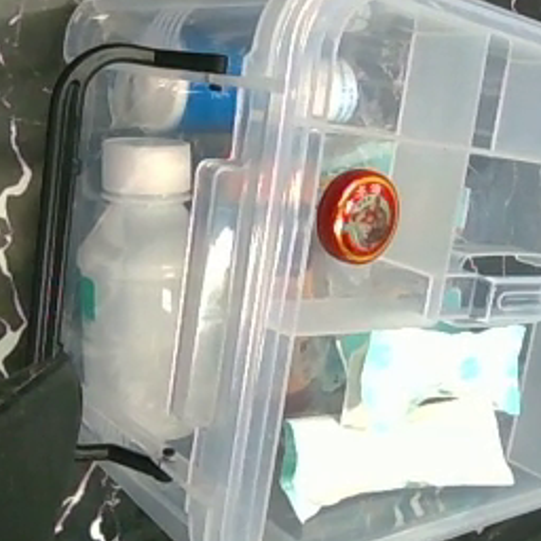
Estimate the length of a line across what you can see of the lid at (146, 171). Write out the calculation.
Actual span ≈ 1.8 cm
Endpoints: (146, 138), (146, 195)
Span in the image = 195 - 138 = 57 px
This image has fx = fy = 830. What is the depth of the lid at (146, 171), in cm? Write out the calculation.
Distance from the camera = focal length × actual span / span in the image = 830 × 1.8 / 57 = 26.2 cm
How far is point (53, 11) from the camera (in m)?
0.269
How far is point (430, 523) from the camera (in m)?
0.256
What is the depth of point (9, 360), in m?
0.287
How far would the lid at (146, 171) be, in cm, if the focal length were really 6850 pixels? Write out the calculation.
Distance from the camera = focal length × actual span / span in the image = 6850 × 1.8 / 57 = 216.3 cm
